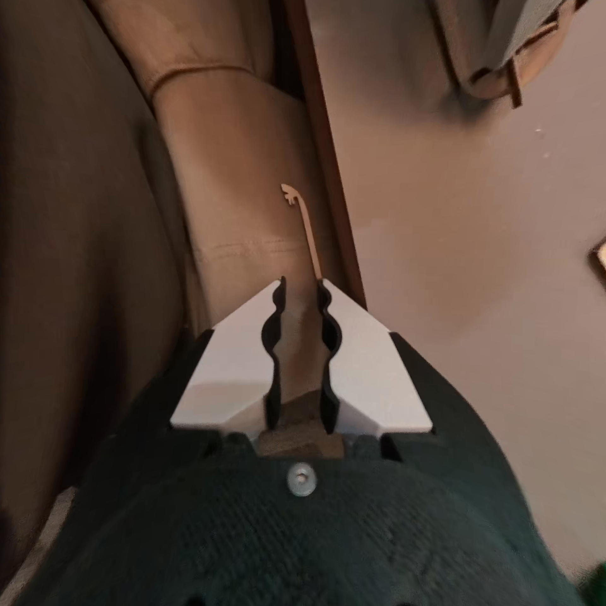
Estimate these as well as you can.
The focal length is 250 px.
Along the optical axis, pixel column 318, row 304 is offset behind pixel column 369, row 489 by 3 inches.
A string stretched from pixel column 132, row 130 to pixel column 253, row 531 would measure 5 inches.
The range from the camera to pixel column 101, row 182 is 3 inches.
